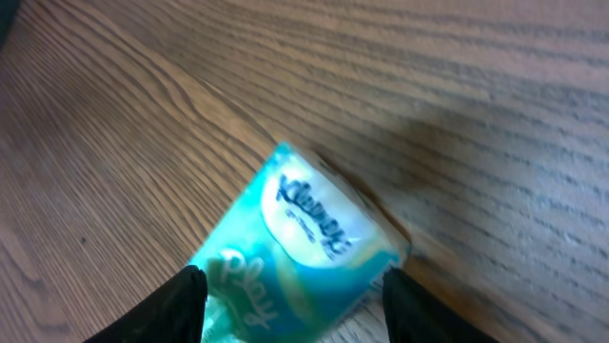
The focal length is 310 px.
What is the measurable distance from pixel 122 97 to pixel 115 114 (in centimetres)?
1.1

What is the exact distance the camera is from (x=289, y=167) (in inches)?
3.88

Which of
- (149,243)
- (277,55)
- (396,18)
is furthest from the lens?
(149,243)

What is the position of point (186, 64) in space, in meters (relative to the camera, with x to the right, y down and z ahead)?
(-0.059, -0.055, 0.159)

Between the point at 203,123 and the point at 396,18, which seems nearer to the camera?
the point at 396,18

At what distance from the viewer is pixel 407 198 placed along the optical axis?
108 mm

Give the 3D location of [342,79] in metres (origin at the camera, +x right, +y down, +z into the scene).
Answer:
(0.016, -0.036, 0.122)

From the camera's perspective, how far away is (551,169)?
0.092 metres

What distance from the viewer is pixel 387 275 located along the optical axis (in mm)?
91

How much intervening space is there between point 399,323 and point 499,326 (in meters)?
0.037

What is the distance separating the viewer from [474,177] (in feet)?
0.329

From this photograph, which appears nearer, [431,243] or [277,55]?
[431,243]

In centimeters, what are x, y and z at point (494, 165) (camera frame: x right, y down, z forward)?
(6.1, -0.2, 9.8)

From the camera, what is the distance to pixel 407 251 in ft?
0.342

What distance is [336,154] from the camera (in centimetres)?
12.0

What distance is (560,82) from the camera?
0.093m

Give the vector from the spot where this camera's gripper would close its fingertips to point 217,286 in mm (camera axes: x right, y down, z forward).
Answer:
(-27, 3, 5)

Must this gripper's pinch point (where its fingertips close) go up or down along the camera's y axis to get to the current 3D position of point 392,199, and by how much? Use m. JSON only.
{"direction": "up", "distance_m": 0.024}

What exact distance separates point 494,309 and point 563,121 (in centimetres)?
6.1

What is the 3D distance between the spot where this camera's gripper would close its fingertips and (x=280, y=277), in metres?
0.007

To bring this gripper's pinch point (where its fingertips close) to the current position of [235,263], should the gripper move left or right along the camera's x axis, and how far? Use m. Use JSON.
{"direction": "left", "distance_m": 0.021}

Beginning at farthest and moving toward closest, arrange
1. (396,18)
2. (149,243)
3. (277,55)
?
(149,243) → (277,55) → (396,18)

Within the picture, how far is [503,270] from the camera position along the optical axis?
9.4 cm

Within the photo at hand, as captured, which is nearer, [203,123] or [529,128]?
[529,128]

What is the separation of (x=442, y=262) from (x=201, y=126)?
4.71 inches

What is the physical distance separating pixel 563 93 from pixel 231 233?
0.366 feet

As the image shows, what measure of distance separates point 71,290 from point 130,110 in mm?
113
